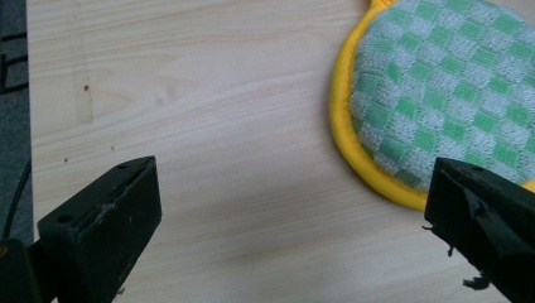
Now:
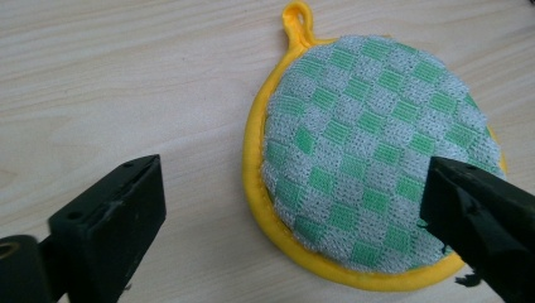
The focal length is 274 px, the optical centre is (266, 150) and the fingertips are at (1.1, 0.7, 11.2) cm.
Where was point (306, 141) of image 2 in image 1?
[395, 74]
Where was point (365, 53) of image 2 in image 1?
[447, 7]
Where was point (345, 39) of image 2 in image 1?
out of view
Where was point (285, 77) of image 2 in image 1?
[374, 24]
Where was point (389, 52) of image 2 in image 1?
[470, 6]
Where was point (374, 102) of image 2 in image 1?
[454, 48]
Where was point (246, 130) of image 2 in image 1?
[334, 71]
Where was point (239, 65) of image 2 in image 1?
[323, 20]
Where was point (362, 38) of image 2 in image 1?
out of view
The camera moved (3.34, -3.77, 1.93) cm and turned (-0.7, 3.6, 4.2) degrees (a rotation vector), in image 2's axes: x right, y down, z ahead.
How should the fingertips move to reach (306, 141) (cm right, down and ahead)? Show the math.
Match in image 1: (395, 74)
Lens distortion: small
With the camera's turn undone = (395, 74) rotated by (0.7, -3.6, -4.2) degrees = (369, 64)
Disparity in y = 64 - 141 = -77 px
Pixels from centre = 64 - 150 = -86 px
Depth = (focal length * move down - pixels from centre * move ahead) / disparity = (274 * (-3.77) - (-86) * 1.93) / (-77) = (-1032.98 - (-165.98)) / (-77) = -867 / (-77) = 11.3 cm
Right of the camera = (x - centre x) * depth / focal length = (306 - 266) * 11.3 / 274 = 1.6 cm
Down from the camera = (y - centre y) * depth / focal length = (141 - 150) * 11.3 / 274 = -0.4 cm
Offset = (right, down, depth) - fingertips = (1.6, -0.4, 11.3) - (1.1, 0.7, 11.2) = (0.5, -1.1, 0.1) cm
Is that point where the fingertips would close? yes
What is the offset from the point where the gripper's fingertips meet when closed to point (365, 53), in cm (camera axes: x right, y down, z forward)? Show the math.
Match in image 1: (447, 7)
Lens distortion: small
With the camera's turn undone = (447, 7) rotated by (0.7, -3.6, -4.2) degrees = (414, -4)
Disparity in y = -4 - 53 = -57 px
Pixels from centre = -4 - 150 = -154 px
Depth = (focal length * move down - pixels from centre * move ahead) / disparity = (274 * (-3.77) - (-154) * 1.93) / (-57) = (-1032.98 - (-297.22)) / (-57) = -735.76 / (-57) = 12.9 cm
Right of the camera = (x - centre x) * depth / focal length = (365 - 266) * 12.9 / 274 = 4.7 cm
Down from the camera = (y - centre y) * depth / focal length = (53 - 150) * 12.9 / 274 = -4.6 cm
Offset = (right, down, depth) - fingertips = (4.7, -4.6, 12.9) - (1.1, 0.7, 11.2) = (3.6, -5.3, 1.7) cm
Is that point where the fingertips would close? no
